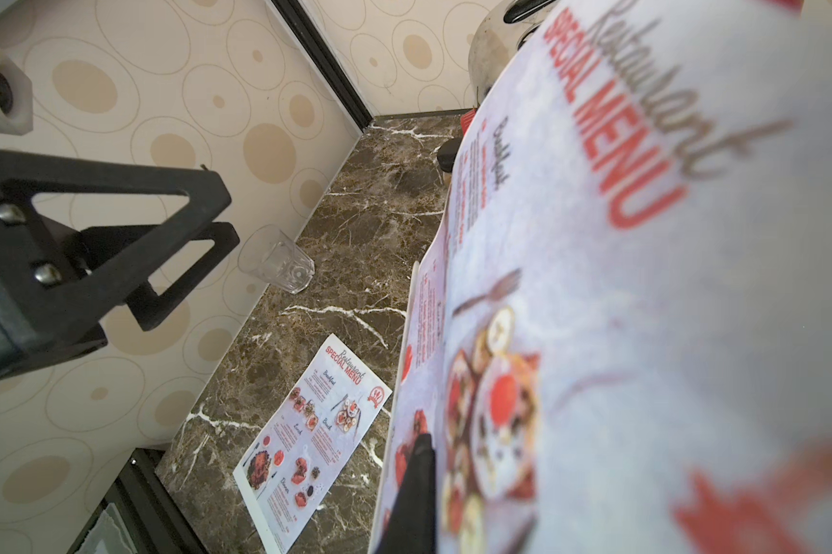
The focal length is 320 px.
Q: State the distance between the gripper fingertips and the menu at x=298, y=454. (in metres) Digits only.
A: 0.40
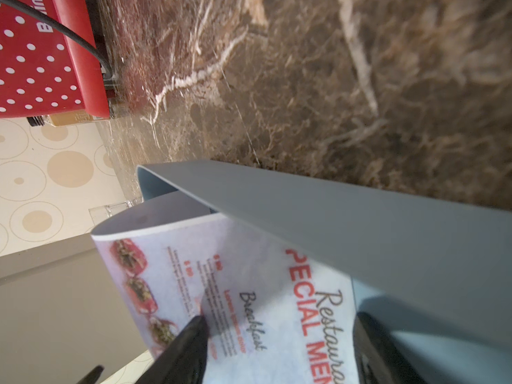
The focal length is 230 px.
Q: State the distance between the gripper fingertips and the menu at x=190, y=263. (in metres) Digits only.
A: 0.04
